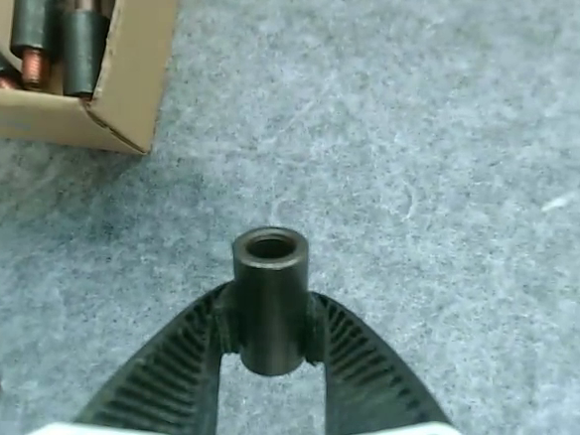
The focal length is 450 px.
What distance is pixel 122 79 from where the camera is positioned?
0.481 feet

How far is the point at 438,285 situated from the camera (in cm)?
16.7

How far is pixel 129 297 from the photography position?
0.175m

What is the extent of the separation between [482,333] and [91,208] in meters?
0.157

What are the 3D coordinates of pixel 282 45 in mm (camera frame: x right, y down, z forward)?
(-3, -71, 183)

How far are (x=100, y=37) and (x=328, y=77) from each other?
89 millimetres

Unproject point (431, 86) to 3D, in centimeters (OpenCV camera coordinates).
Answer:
(5.6, -5.2, 17.7)

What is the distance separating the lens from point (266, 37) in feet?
0.605

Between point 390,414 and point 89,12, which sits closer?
point 390,414

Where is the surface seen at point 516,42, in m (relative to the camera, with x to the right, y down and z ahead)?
(0.090, -0.070, 0.177)

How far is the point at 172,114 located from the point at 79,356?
0.101m

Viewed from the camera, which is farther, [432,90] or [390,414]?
[432,90]

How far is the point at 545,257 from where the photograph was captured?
16.6 centimetres

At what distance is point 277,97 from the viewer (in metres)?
0.181

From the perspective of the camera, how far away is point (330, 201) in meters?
0.174

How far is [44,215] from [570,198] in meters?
0.205

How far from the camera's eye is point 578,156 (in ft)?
0.556

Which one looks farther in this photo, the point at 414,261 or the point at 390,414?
the point at 414,261

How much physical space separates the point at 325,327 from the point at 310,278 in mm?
61

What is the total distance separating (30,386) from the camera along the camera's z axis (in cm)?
17.4

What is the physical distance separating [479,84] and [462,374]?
111mm
